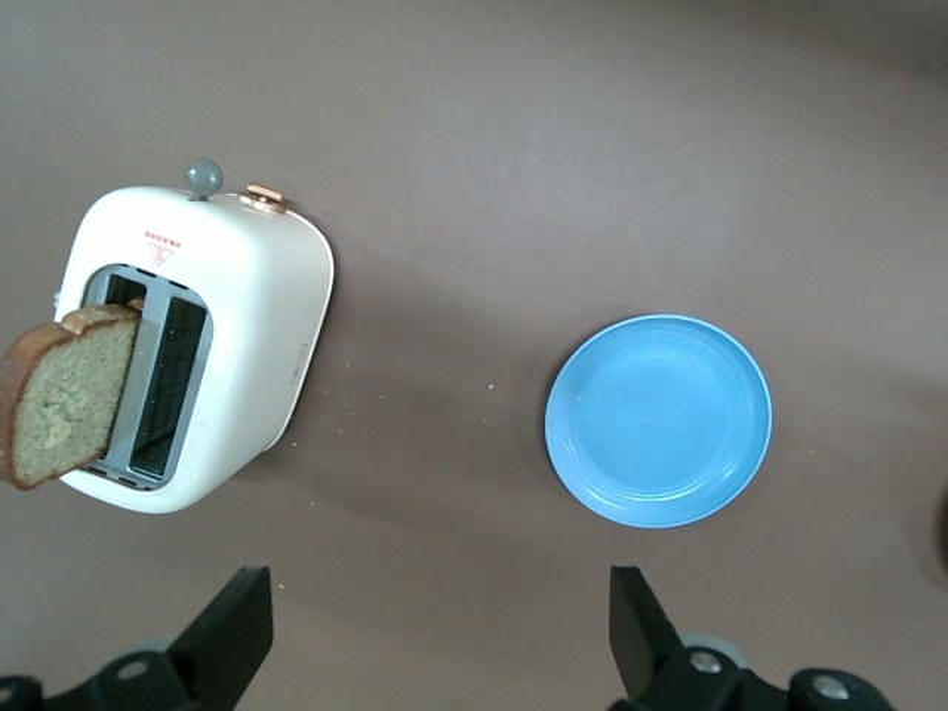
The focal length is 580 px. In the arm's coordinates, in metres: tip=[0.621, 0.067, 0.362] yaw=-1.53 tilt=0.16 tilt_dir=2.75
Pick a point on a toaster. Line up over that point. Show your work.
Toaster: at (228, 273)
Where the gripper would land: (494, 334)
Offset right in the image ≈ -0.161 m
Offset up in the image ≈ 0.073 m
Image right, in the arm's axes = (cos(yaw), sin(yaw)) = (cos(-1.53), sin(-1.53)) = (0.041, -0.999)
Image up, in the arm's axes = (-sin(yaw), cos(yaw)) = (0.999, 0.041)
Move = offset right × image right + offset up × image up = -0.161 × (0.041, -0.999) + 0.073 × (0.999, 0.041) = (0.066, 0.164) m
New position = tip + move = (0.621, 0.067) + (0.066, 0.164) = (0.687, 0.231) m
Length of the move = √(0.066² + 0.164²) = 0.177 m
Lined up to begin with (within 0.02 m)? 0.177 ≥ 0.02, so no
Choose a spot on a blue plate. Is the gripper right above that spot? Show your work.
Blue plate: at (659, 414)
Where the gripper would land: (494, 334)
Offset right in the image ≈ 0.152 m
Offset up in the image ≈ -0.073 m
Image right, in the arm's axes = (cos(yaw), sin(yaw)) = (cos(-1.53), sin(-1.53)) = (0.041, -0.999)
Image up, in the arm's axes = (-sin(yaw), cos(yaw)) = (0.999, 0.041)
Move = offset right × image right + offset up × image up = 0.152 × (0.041, -0.999) + (-0.073) × (0.999, 0.041) = (-0.067, -0.155) m
New position = tip + move = (0.621, 0.067) + (-0.067, -0.155) = (0.554, -0.088) m
Length of the move = √((-0.067)² + (-0.155)²) = 0.169 m
Lined up (within 0.02 m)? 0.169 ≥ 0.02, so no
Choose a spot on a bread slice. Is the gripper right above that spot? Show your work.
Bread slice: at (64, 371)
Where the gripper would land: (494, 334)
Offset right in the image ≈ -0.241 m
Offset up in the image ≈ 0.022 m (as if seen from straight overhead; perspective puts the point's pixel below the landing spot)
Image right, in the arm's axes = (cos(yaw), sin(yaw)) = (cos(-1.53), sin(-1.53)) = (0.041, -0.999)
Image up, in the arm's axes = (-sin(yaw), cos(yaw)) = (0.999, 0.041)
Move = offset right × image right + offset up × image up = -0.241 × (0.041, -0.999) + 0.022 × (0.999, 0.041) = (0.012, 0.242) m
New position = tip + move = (0.621, 0.067) + (0.012, 0.242) = (0.633, 0.309) m
Length of the move = √(0.012² + 0.242²) = 0.242 m
Lined up (within 0.02 m)? 0.242 ≥ 0.02, so no
